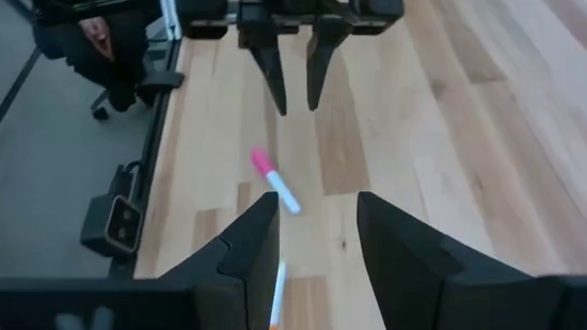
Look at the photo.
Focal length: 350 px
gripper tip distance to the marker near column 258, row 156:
26.5 centimetres
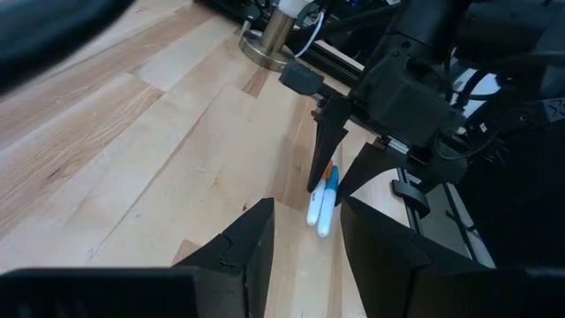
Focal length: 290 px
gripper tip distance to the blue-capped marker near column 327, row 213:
17.1 centimetres
